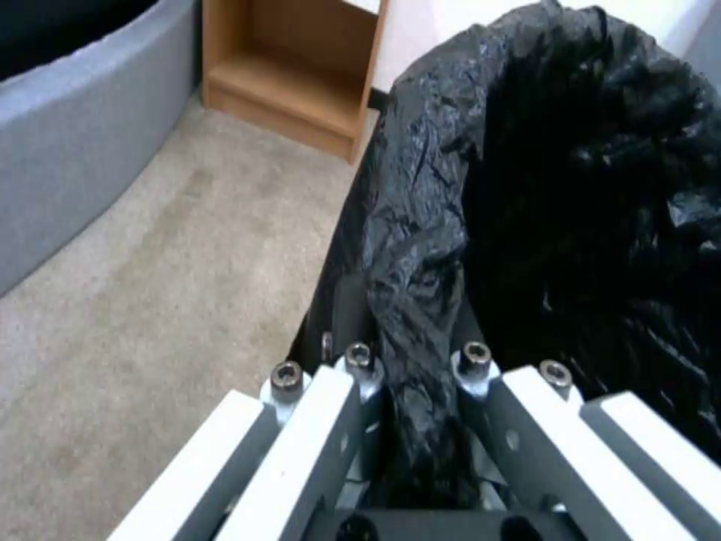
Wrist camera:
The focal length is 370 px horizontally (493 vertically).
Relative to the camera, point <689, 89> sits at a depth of 0.164 m.
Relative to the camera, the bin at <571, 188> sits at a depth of 0.206 m.
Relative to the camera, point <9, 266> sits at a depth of 0.481 m.
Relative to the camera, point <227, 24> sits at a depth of 0.912 m.
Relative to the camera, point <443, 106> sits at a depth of 0.121 m.
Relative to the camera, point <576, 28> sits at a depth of 0.154 m.
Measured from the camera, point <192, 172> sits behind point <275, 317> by 0.159 m.
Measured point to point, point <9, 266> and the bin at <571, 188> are 0.648 m apart.
